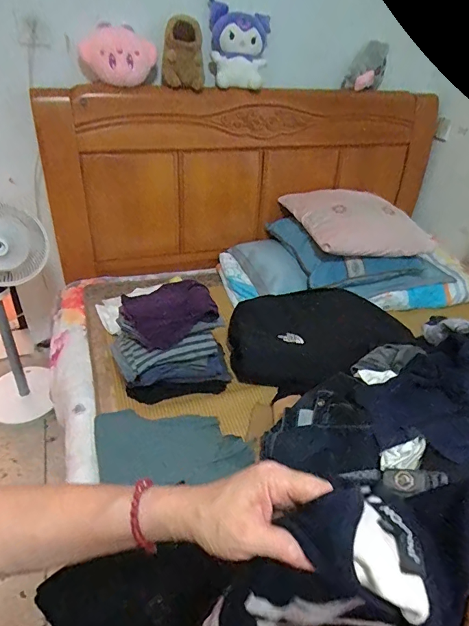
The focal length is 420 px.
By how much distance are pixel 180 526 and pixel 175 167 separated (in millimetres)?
1376

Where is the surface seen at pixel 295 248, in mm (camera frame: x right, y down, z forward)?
(213, -225, 1491)

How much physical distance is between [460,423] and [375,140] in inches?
46.70

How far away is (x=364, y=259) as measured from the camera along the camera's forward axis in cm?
142.4

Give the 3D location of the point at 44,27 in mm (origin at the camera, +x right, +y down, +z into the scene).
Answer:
(-522, -785, 1169)

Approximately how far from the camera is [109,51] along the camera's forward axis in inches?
46.43

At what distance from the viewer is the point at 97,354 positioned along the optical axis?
1284 mm

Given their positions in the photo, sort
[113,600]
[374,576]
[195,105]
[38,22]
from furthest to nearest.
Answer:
[195,105], [38,22], [113,600], [374,576]

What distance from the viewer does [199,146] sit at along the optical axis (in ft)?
4.764

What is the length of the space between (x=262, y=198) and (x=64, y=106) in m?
0.767

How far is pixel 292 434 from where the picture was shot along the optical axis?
3.253 ft

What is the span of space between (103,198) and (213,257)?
492mm

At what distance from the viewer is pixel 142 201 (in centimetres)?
159.2

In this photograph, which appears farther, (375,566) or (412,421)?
(412,421)

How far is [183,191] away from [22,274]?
0.628 meters

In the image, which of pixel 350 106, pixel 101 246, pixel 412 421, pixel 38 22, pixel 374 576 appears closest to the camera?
pixel 374 576

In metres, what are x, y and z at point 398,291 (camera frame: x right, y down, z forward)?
(0.594, -0.078, 1.535)

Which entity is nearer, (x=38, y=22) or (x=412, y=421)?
(x=412, y=421)

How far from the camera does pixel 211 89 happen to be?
4.358 ft

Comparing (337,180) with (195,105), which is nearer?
(195,105)

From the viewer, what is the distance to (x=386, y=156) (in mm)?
1678

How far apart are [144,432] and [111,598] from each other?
41.1 centimetres

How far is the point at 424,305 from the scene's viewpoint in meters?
1.540
